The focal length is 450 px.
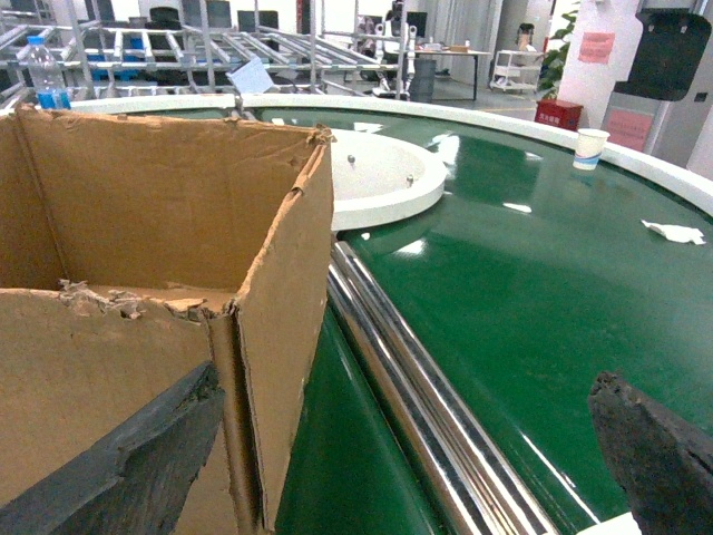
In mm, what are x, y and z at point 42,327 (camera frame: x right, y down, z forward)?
(-121, 19, 166)

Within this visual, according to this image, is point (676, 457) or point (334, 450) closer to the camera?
point (676, 457)

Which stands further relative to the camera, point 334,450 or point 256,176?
point 256,176

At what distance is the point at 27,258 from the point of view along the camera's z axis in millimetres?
460

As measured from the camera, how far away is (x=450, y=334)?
49.7 centimetres

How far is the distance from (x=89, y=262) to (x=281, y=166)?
0.844 ft

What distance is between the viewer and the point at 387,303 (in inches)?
21.34

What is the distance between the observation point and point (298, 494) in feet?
1.074

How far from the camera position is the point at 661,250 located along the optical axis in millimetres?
737

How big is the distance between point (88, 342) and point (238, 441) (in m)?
0.072

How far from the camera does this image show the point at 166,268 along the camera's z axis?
20.00 inches

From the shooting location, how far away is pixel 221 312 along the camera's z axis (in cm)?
16.1

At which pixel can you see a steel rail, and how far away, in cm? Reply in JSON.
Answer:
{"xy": [423, 379], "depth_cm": 42.9}

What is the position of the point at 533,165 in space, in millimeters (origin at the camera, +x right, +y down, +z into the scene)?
(413, -273, 1091)

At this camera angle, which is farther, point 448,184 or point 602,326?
point 448,184

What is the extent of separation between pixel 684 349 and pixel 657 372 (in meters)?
0.069

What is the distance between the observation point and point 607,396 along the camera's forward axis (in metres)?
0.095

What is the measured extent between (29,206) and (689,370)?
28.15 inches

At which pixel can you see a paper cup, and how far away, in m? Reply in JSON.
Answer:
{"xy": [592, 148], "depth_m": 1.069}
